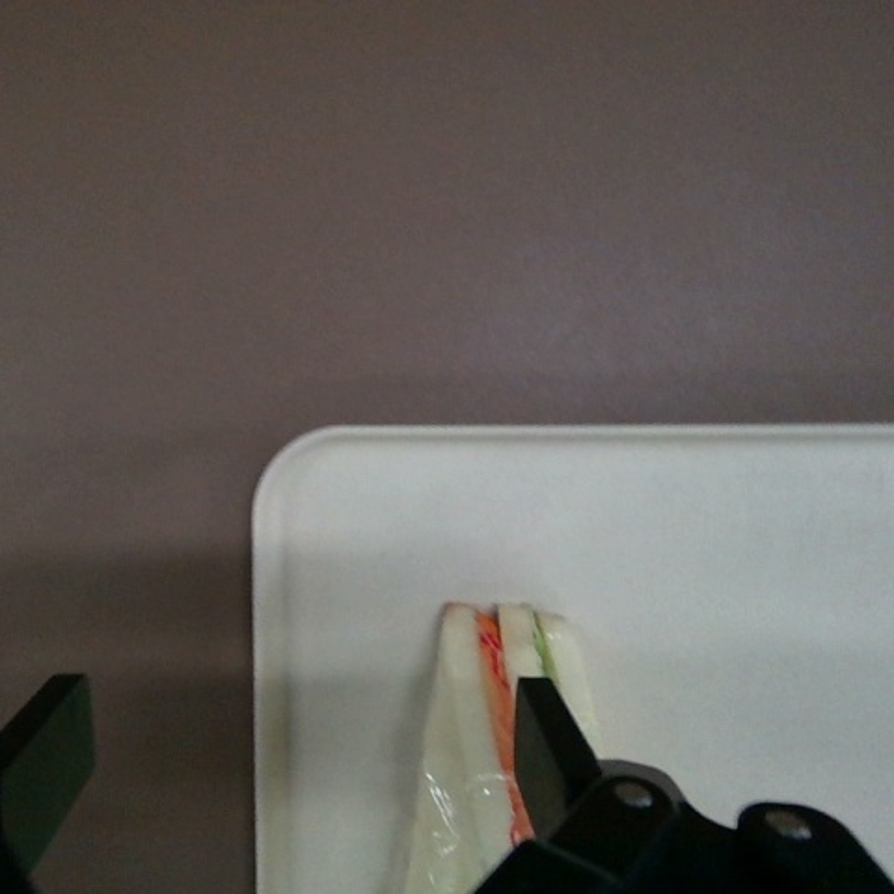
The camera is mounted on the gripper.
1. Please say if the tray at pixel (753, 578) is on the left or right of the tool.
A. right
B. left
A.
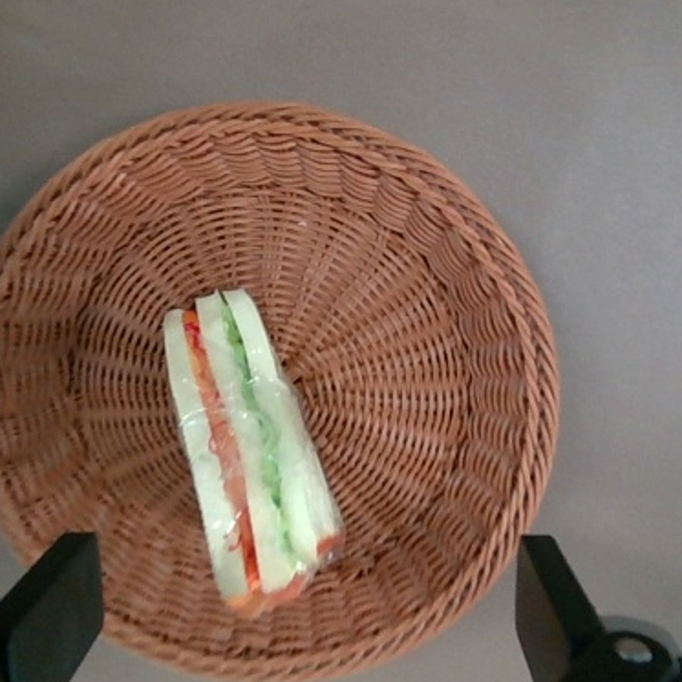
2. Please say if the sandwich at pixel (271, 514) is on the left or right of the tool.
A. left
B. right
A.
